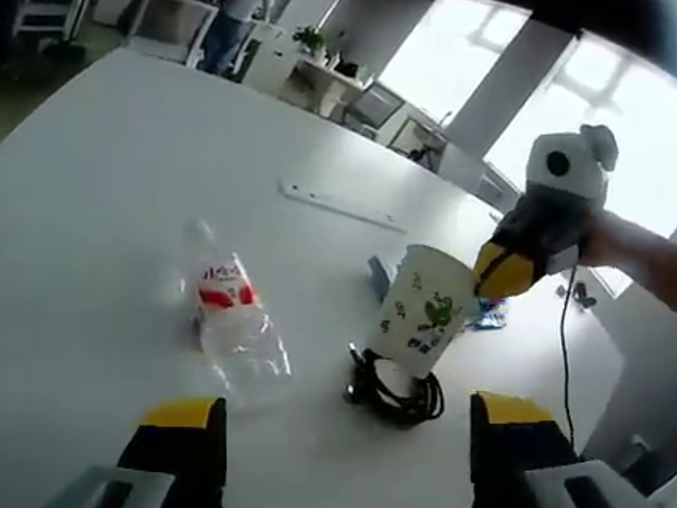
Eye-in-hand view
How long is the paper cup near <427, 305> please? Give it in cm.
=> 8.3
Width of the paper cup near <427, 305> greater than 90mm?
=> no
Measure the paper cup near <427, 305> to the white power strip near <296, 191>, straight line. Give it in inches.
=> 15.3
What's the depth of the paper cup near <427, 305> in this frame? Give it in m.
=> 0.215
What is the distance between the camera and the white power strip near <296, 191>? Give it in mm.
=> 548
